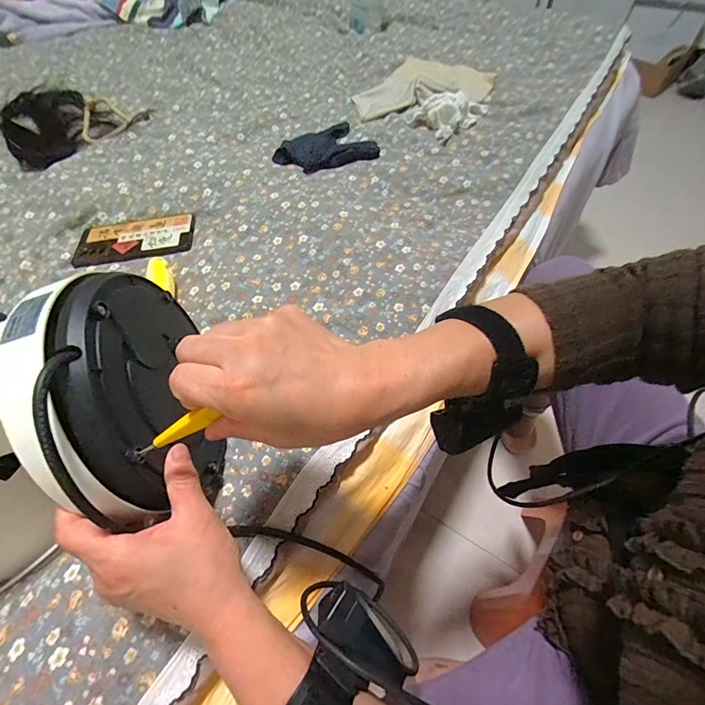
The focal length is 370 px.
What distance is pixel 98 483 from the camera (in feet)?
0.78

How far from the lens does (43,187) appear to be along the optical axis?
22.85 inches

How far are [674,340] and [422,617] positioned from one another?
0.75m

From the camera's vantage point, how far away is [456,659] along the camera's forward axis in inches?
27.65

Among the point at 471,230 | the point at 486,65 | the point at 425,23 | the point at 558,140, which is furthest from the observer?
the point at 425,23

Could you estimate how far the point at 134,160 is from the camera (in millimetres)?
630

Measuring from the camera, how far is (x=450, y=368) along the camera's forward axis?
23.3 cm

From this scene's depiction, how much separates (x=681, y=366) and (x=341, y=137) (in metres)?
0.58

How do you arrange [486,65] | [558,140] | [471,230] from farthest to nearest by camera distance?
[486,65] → [558,140] → [471,230]

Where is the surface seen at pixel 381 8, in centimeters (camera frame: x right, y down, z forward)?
(6.5, -77.6, 83.7)

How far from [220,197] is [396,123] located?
32.5 cm

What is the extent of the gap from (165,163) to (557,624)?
2.665ft

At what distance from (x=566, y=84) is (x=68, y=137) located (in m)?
0.92

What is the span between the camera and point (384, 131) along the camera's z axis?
62.6 centimetres

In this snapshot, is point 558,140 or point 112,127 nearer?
point 558,140

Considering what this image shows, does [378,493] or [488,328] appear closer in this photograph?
[488,328]

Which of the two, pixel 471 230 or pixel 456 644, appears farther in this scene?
pixel 456 644

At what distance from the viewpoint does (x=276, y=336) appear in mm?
218

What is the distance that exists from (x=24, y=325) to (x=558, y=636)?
1.778 feet

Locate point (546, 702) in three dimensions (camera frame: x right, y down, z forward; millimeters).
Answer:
(172, 310, 329)

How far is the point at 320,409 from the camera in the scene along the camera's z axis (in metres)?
0.21

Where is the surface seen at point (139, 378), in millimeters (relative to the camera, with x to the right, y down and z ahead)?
(-158, 19, 276)

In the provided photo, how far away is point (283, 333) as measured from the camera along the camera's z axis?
0.22 metres
